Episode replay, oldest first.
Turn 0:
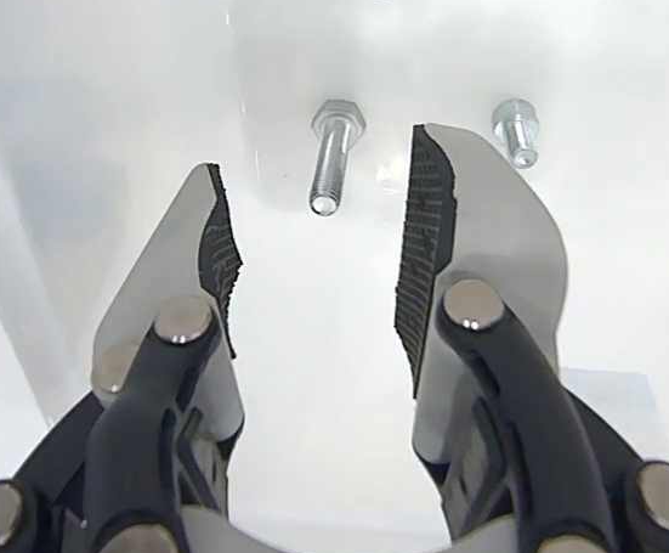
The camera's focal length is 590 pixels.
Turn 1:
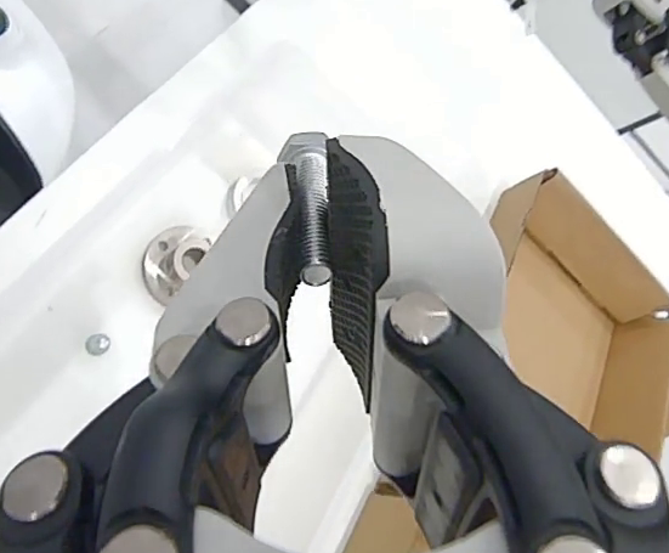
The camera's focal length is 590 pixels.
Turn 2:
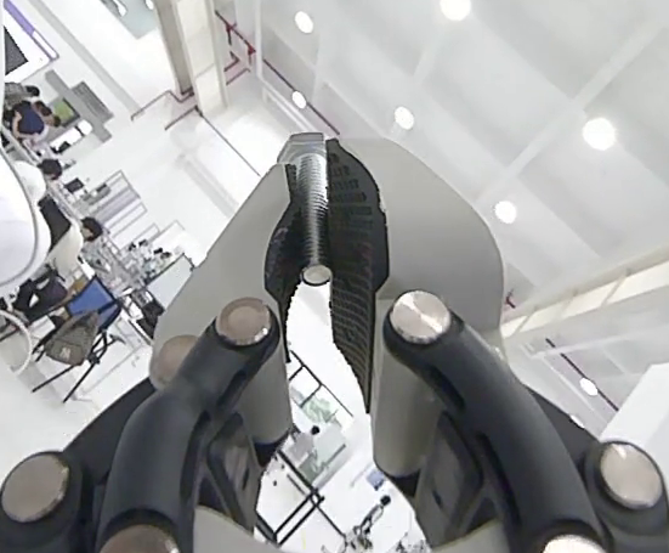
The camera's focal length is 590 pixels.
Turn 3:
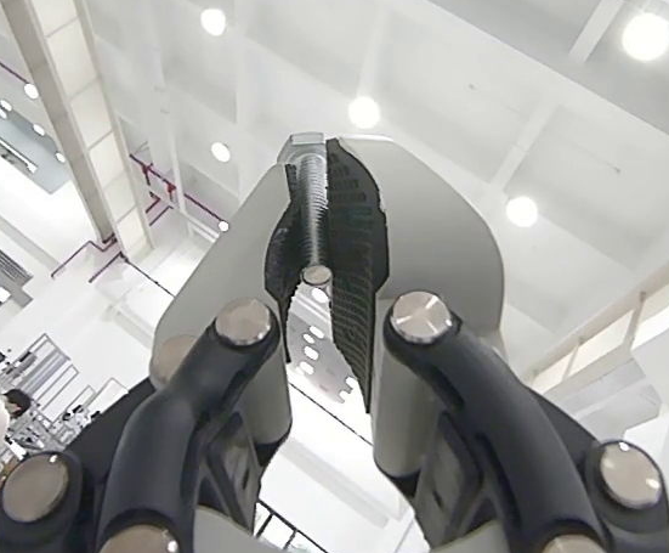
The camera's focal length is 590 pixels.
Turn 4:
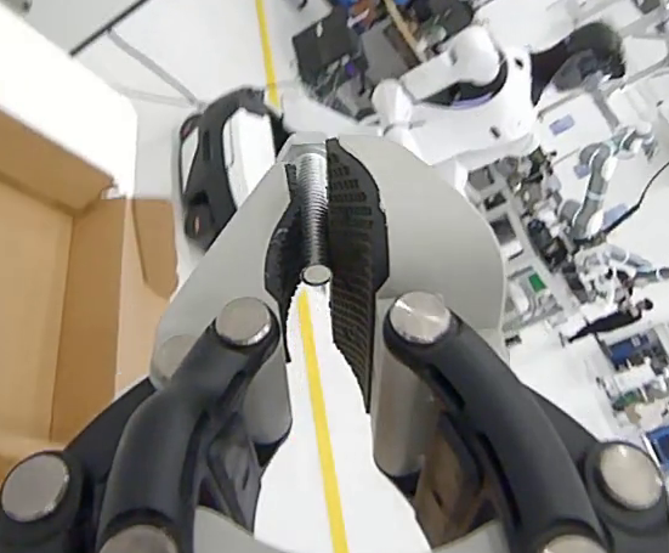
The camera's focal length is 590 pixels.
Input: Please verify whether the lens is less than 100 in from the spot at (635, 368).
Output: No
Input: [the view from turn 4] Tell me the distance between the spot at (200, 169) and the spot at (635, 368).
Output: As the crow flies, the spot at (200, 169) to the spot at (635, 368) is 236 in.
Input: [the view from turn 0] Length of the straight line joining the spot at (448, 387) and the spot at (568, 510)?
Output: The distance separating the spot at (448, 387) and the spot at (568, 510) is roughly 1 in.
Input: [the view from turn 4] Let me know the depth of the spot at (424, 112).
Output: The spot at (424, 112) has a depth from the camera of 69 in.
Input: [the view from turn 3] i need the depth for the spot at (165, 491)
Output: The camera sees the spot at (165, 491) at a depth of 3 in.
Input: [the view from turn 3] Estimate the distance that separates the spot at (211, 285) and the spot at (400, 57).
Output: Measured in 3D, the distance from the spot at (211, 285) to the spot at (400, 57) is 168 in.
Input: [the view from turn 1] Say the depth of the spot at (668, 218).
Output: The z-distance from the camera to the spot at (668, 218) is 30 in.
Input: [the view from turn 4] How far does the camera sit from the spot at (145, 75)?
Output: The spot at (145, 75) sits 88 in from the camera.
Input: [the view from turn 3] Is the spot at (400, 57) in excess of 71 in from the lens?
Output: Yes
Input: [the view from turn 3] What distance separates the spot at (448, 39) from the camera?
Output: The spot at (448, 39) is at a depth of 142 in.
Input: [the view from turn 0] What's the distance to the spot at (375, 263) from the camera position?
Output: The depth at the spot at (375, 263) is 8 in.
